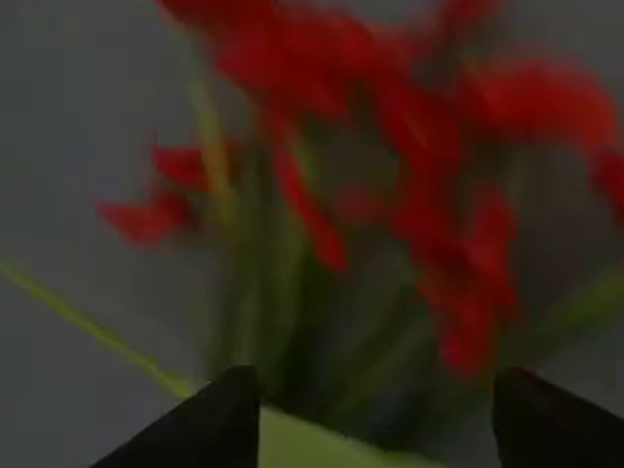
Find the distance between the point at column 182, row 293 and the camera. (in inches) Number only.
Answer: 9.1
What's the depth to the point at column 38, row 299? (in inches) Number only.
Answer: 10.1
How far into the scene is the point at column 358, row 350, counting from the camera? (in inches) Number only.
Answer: 7.7
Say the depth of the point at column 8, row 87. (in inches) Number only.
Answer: 10.8
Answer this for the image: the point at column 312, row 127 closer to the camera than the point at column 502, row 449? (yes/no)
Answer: No
